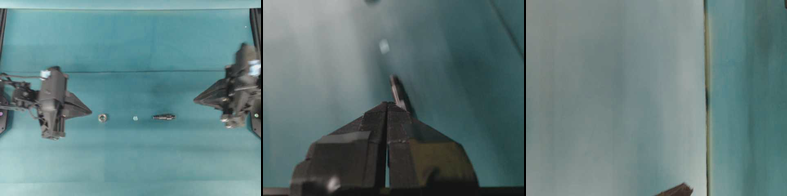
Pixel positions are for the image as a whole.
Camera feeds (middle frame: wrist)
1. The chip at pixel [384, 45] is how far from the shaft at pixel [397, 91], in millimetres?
~70 mm.
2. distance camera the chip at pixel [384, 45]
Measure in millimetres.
~354 mm.
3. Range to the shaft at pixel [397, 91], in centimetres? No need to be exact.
~32 cm.
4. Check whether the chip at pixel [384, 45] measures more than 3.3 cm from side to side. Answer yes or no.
No.
